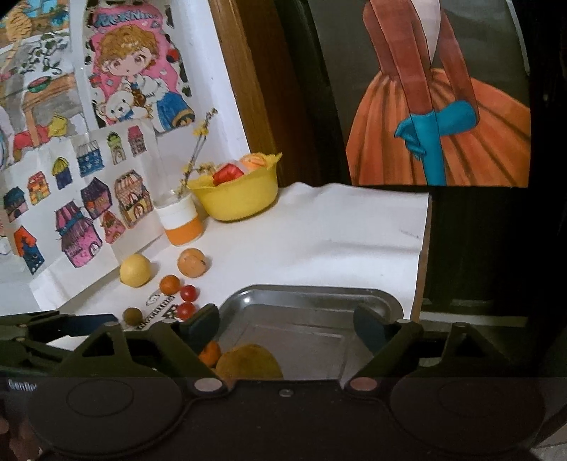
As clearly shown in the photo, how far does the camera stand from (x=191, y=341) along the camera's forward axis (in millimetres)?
99

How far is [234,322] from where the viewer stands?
0.293 m

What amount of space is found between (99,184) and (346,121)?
0.660 meters

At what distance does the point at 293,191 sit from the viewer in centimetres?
61.6

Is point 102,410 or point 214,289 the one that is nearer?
point 102,410

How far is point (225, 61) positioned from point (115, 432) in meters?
0.718

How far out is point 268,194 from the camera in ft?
1.772

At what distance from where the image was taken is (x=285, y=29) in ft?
1.989

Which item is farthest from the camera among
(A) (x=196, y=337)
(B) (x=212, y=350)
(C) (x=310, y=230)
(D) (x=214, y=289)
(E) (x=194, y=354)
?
(C) (x=310, y=230)

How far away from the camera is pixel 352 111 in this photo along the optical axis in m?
0.686

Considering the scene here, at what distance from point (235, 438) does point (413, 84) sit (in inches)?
30.91

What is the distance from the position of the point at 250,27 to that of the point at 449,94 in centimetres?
54.6

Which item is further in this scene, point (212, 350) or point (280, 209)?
point (280, 209)

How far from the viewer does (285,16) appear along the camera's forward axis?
1.897 ft

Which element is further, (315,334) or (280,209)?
(280,209)

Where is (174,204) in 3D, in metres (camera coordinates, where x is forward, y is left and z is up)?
(0.475, 0.213, 0.076)

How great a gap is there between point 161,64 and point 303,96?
430 millimetres

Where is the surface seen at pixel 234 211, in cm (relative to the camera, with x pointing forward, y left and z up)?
(52.7, 10.4, 6.6)

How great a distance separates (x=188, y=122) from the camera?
0.561 metres

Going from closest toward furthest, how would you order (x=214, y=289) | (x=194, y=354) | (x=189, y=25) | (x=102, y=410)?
(x=102, y=410), (x=194, y=354), (x=214, y=289), (x=189, y=25)

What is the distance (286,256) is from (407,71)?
60.3 centimetres

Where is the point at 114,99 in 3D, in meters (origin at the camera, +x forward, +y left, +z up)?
(0.390, 0.342, 0.290)

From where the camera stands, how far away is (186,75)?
0.525 m
